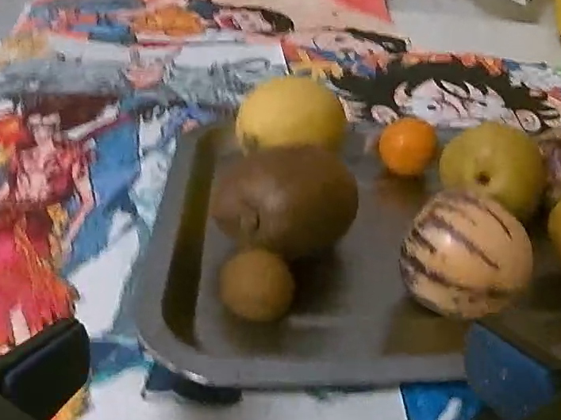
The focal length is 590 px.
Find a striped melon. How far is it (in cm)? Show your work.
Location: (465, 263)
Endpoints: (437, 313), (498, 202)
Size in the image = sqrt((498 - 437)^2 + (313 - 202)^2) = 127 px
True size ≈ 4.8 cm
Distance from the camera = focal length * true size / size in the image = 590 * 4.8 / 127 = 22.3 cm
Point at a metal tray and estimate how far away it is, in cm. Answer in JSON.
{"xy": [184, 204], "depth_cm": 26.9}
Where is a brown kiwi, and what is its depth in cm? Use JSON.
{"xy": [282, 200], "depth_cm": 23.2}
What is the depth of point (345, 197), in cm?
24.7
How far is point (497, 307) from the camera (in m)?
0.213
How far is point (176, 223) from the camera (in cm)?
25.5
